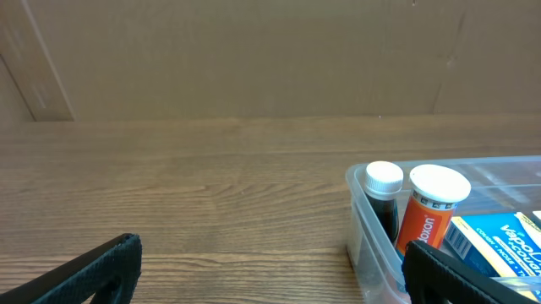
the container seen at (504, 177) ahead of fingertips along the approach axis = 0.163 m
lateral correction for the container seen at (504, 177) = Right
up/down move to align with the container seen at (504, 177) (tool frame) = 0.069 m down
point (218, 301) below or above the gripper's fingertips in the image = Below
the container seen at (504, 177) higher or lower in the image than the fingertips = Higher
